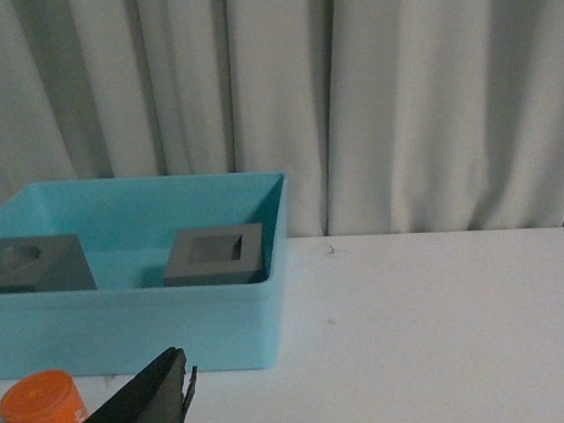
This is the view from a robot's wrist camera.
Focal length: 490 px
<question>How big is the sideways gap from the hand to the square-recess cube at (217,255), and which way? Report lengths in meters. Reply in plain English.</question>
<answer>The lateral move that lines the hand up with the square-recess cube at (217,255) is 0.113 m to the left.</answer>
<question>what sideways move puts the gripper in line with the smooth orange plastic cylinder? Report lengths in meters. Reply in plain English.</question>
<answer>Compared with the fingertips, the smooth orange plastic cylinder sits off to the side by 0.193 m to the left.</answer>
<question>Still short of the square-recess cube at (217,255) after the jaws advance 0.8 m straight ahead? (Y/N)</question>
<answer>N</answer>
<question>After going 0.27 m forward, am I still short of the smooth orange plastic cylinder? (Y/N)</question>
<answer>N</answer>
